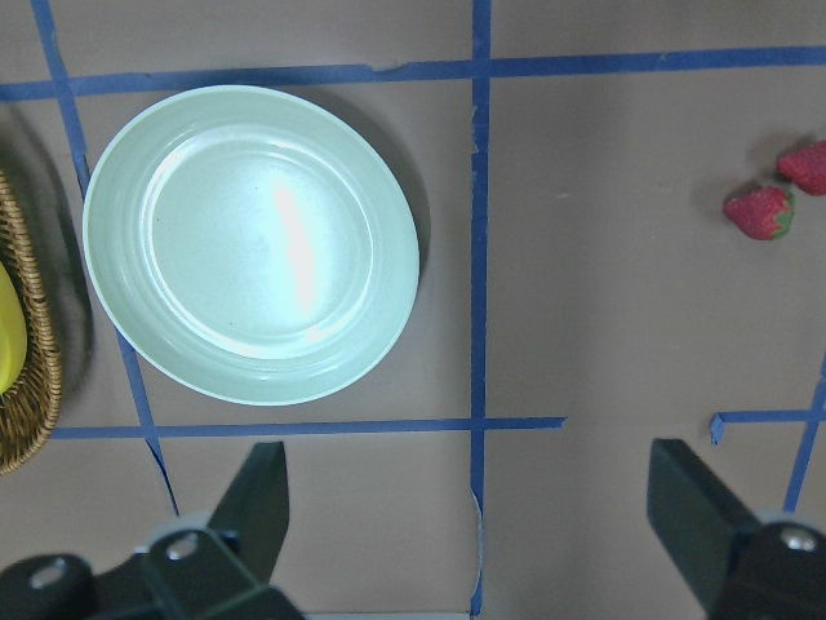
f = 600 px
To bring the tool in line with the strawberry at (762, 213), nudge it right.
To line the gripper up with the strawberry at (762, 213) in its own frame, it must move 53 mm up.
